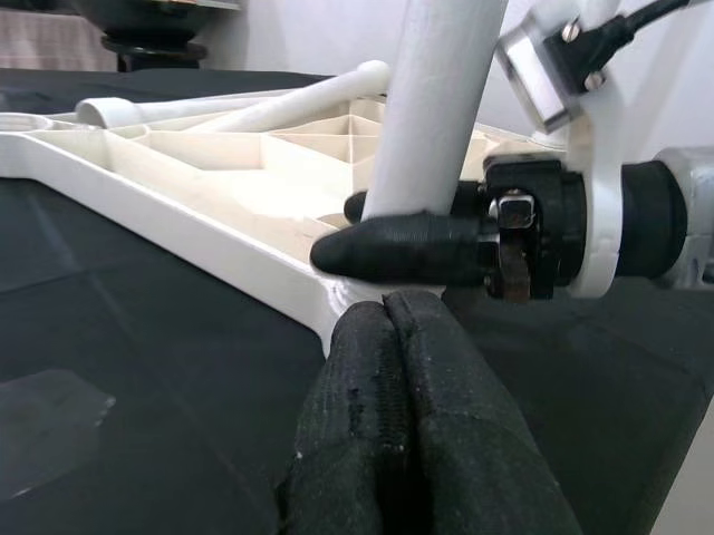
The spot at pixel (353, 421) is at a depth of 6 cm.
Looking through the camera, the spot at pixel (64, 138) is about 31 cm away.
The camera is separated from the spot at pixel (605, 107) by 16 cm.
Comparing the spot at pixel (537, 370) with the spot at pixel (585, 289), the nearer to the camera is the spot at pixel (585, 289).
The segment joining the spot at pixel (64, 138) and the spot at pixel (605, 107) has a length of 33 cm.
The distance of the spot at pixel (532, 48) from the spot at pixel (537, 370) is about 16 cm.
